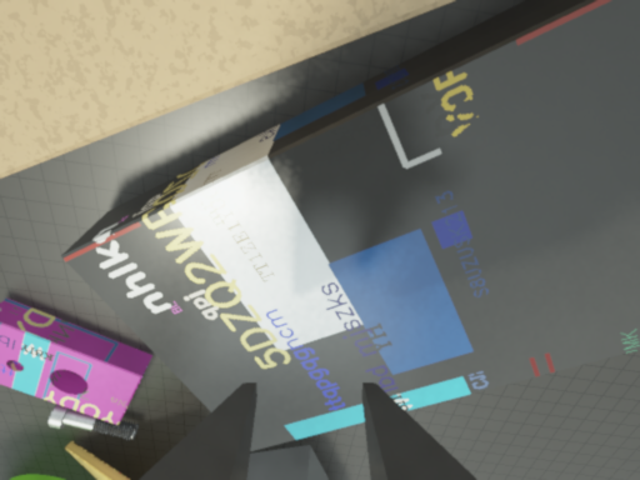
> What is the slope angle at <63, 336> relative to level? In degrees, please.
about 90 deg
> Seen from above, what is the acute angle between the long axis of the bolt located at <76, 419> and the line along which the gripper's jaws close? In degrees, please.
about 18 deg
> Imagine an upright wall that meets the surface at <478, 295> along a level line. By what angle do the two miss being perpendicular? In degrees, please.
about 0 deg
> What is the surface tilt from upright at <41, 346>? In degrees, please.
about 89 deg
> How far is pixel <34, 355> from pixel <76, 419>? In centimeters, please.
about 5 cm
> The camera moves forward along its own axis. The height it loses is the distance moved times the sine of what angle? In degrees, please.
about 58 deg
